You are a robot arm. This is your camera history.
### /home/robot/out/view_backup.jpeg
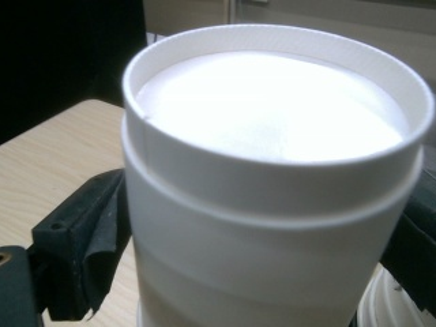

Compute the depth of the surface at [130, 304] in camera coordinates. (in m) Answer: approx. 0.279 meters
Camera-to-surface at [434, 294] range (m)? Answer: approx. 0.069 meters
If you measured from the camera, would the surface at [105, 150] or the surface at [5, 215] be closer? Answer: the surface at [5, 215]
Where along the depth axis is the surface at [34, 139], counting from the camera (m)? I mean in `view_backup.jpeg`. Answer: approx. 0.475 meters
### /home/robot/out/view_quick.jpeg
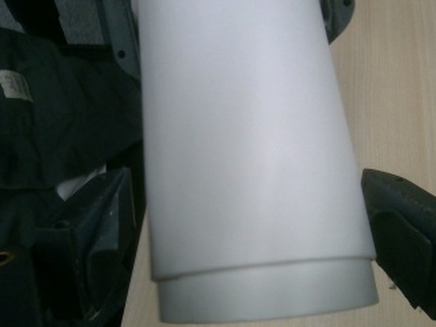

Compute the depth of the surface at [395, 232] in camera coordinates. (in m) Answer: approx. 0.077 meters
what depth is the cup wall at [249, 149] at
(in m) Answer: approx. 0.069 meters
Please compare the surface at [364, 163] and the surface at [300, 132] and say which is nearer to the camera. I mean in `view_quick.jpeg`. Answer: the surface at [300, 132]
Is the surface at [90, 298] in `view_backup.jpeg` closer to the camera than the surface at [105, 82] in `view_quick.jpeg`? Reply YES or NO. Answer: YES
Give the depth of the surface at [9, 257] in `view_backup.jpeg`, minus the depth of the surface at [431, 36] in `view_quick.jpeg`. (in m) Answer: -0.175 meters
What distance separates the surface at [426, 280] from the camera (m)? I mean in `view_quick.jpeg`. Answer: approx. 0.068 meters
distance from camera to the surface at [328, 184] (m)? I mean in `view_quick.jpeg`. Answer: approx. 0.071 meters
